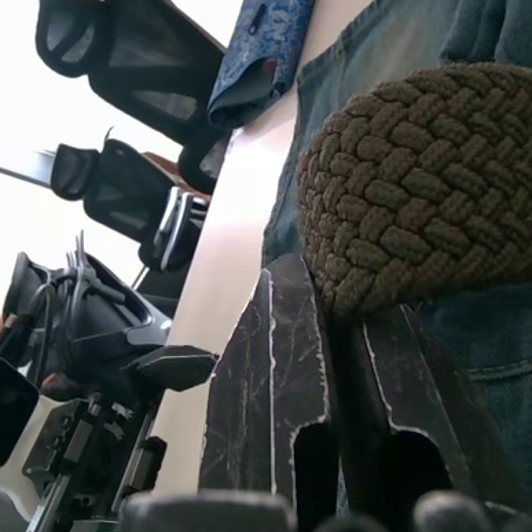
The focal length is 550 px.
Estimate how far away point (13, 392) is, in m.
0.253
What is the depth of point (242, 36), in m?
0.684
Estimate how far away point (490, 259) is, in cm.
7.1
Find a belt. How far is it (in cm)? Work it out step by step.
Position in the image: (433, 178)
Opposite edges: (493, 65), (526, 280)
Size in the image = sqrt((526 - 493)**2 + (280 - 65)**2) = 218 px
Physical size ~ 3.1 cm
Distance = focal length * physical size / size in the image = 550 * 3.1 / 218 = 7.8 cm
